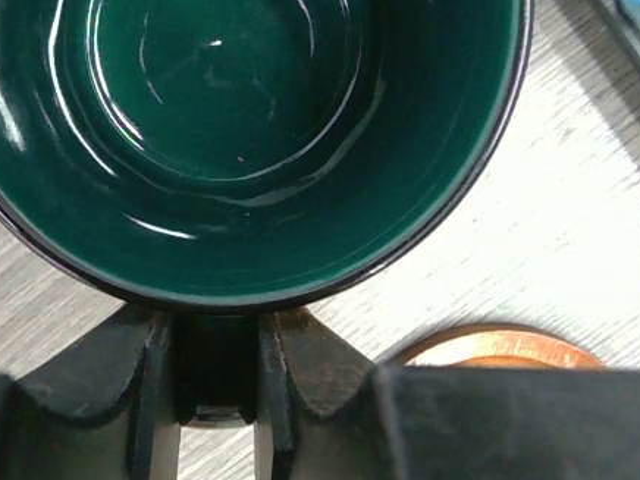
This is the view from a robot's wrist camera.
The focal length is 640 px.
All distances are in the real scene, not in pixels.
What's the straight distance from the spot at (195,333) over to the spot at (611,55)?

201mm

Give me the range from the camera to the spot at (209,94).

132mm

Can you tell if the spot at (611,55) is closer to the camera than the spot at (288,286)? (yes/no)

no

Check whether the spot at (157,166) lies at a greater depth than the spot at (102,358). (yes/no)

yes

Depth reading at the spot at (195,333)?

99mm

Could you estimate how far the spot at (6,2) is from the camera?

102mm

